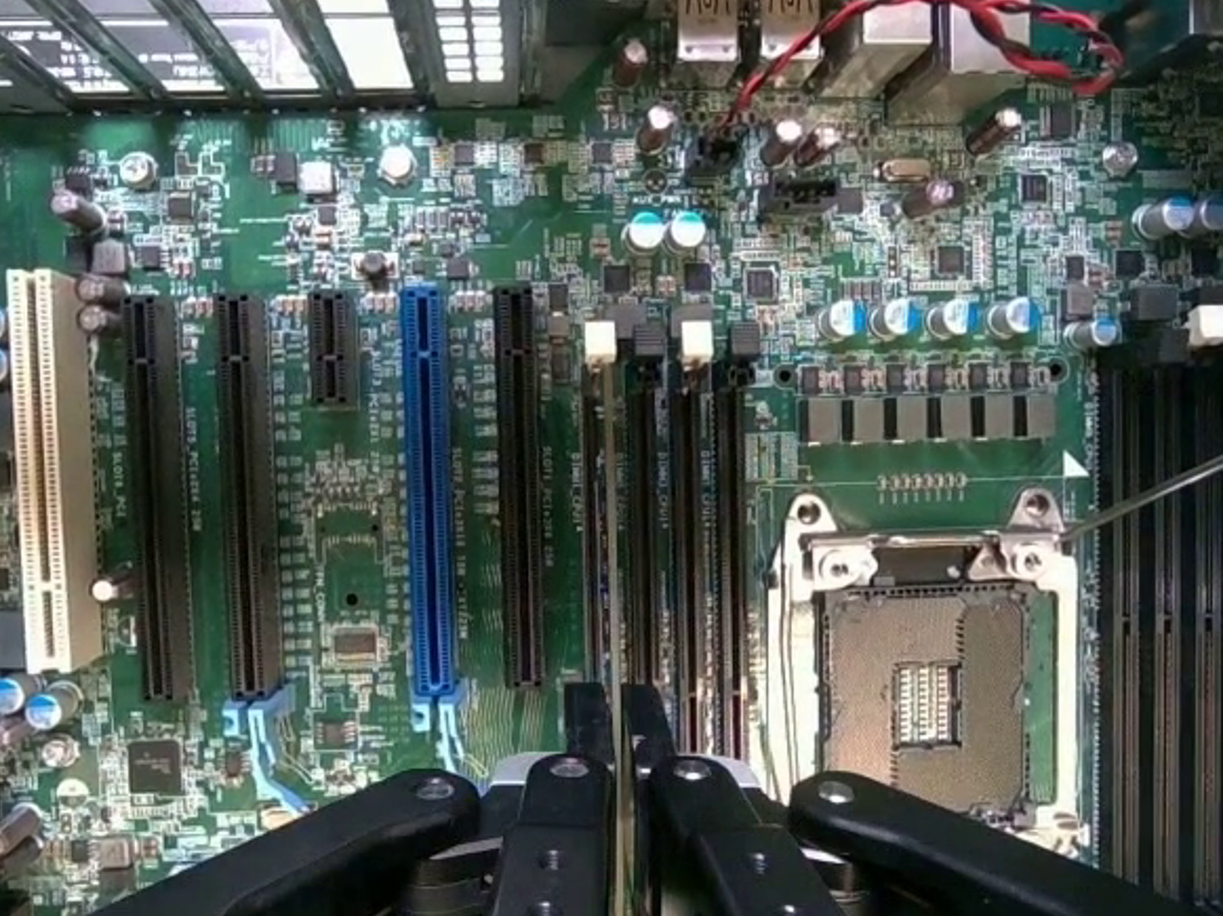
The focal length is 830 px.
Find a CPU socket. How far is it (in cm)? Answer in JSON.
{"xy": [918, 676], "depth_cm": 19.7}
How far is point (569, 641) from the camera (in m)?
0.195
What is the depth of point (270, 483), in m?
0.191
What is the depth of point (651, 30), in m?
0.187
